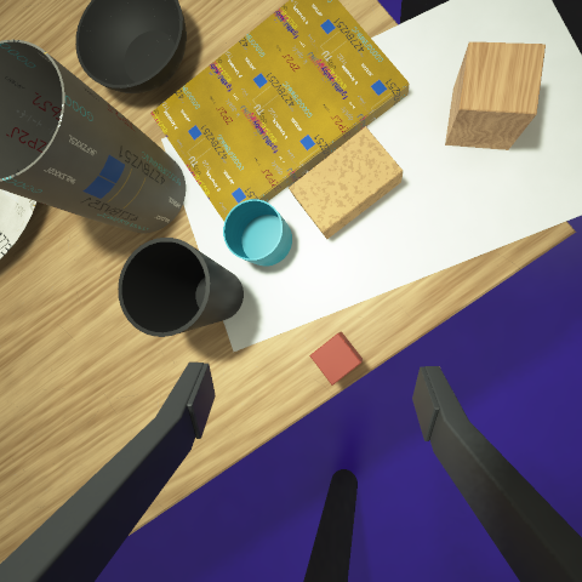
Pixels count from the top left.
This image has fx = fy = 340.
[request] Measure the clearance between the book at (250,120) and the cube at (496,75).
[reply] Approximately 38 millimetres
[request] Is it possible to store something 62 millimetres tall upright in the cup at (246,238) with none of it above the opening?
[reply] No
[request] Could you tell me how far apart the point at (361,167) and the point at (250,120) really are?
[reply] Approximately 117 millimetres
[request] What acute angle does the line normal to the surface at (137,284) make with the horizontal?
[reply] Approximately 7°
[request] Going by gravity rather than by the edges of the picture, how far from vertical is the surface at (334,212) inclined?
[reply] Approximately 89°
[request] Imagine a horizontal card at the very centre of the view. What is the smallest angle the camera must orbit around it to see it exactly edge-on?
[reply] Approximately 75°
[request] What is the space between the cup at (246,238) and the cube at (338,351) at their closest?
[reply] Approximately 84 millimetres
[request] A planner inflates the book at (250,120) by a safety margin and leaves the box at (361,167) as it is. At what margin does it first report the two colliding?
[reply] Approximately 12 millimetres
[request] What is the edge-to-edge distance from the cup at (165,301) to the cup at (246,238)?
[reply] Approximately 14 millimetres
